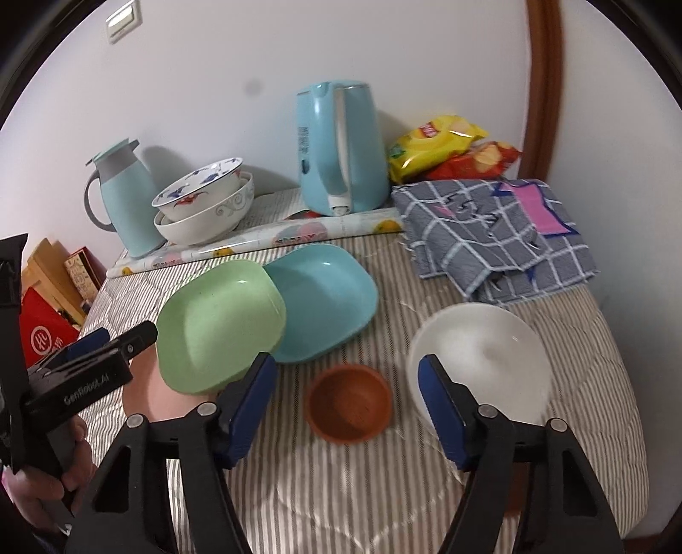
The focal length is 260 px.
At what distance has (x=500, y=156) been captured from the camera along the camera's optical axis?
0.301 meters

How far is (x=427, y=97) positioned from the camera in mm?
378

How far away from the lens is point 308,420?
0.623ft

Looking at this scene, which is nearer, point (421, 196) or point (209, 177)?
point (421, 196)

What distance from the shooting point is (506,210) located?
29.7 centimetres

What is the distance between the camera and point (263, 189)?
506 mm

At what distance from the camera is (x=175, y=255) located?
374mm

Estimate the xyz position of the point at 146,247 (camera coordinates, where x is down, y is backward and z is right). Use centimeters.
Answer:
(-8.7, -41.6, -40.6)

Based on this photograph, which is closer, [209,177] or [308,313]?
[308,313]

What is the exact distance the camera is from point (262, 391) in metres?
0.095

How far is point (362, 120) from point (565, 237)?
12.93 inches

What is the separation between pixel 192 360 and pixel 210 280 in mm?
95

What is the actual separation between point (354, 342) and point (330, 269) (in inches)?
3.91

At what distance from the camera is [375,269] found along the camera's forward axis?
32.7 centimetres

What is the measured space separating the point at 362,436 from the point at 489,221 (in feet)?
0.959

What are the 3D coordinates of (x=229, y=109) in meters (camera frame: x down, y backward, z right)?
(-0.339, -0.369, -0.218)

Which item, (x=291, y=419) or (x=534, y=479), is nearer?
(x=534, y=479)
